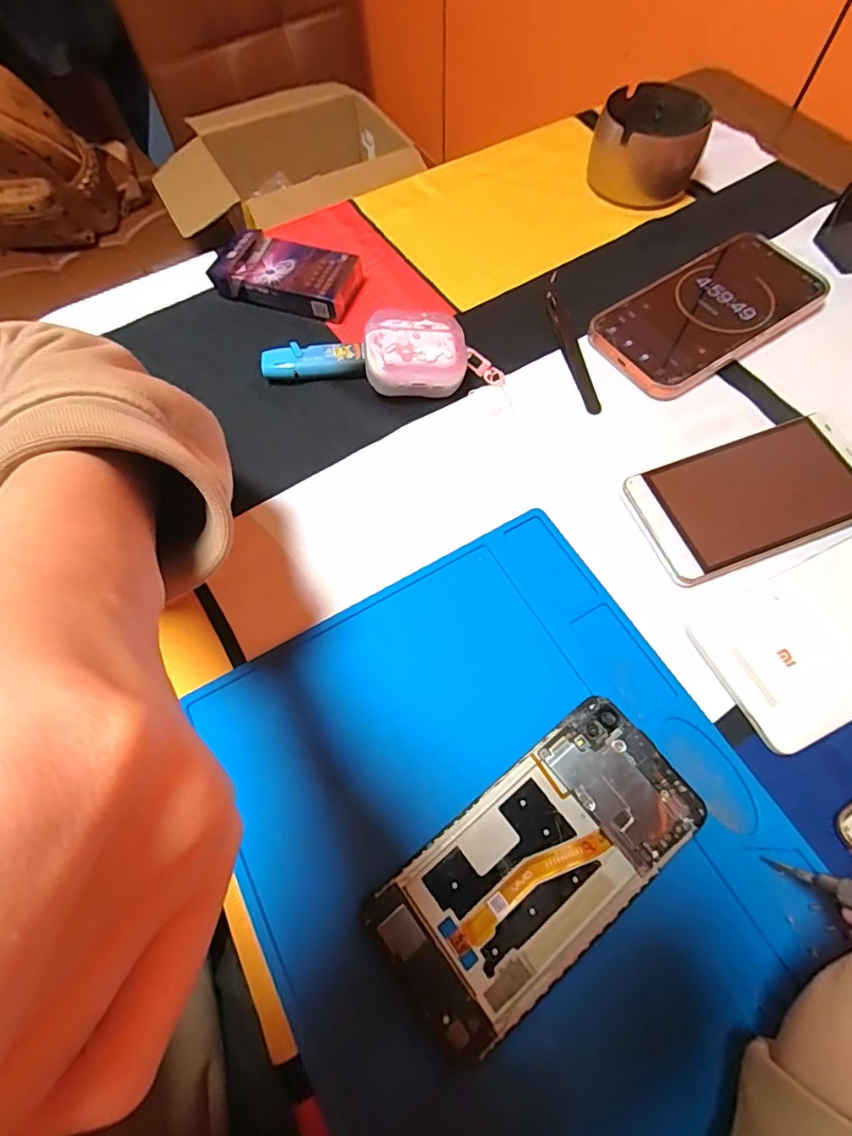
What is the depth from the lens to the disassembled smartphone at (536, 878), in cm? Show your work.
Edges: (406, 998), (663, 758)
True span parallel to the image plane ≈ 15.5 cm
Apparent span = √((663 − 406)² + (998 − 758)²) = 352 px
Focal length ≈ 510 px
Distance from the camera = focal length × true span / apparent span = 510 × 15.5 / 352 = 22.5 cm
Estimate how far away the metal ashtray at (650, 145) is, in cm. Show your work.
Edges: (648, 82), (648, 210)
True span parallel to the image plane ≈ 10.4 cm
Apparent span = 210 − 82 = 128 px
Distance from the camera = focal length × true span / apparent span = 510 × 10.4 / 128 = 41.4 cm
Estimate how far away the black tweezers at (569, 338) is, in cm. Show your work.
Edges: (550, 275), (597, 415)
True span parallel to the image plane ≈ 10.2 cm
Apparent span = √((597 − 550)² + (415 − 275)²) = 148 px
Distance from the camera = focal length × true span / apparent span = 510 × 10.2 / 148 = 35.1 cm
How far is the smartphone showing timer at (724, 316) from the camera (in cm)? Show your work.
Edges: (617, 370), (798, 259)
True span parallel to the image plane ≈ 15.0 cm
Apparent span = √((798 − 617)² + (370 − 259)²) = 212 px
Distance from the camera = focal length × true span / apparent span = 510 × 15.0 / 212 = 36.1 cm
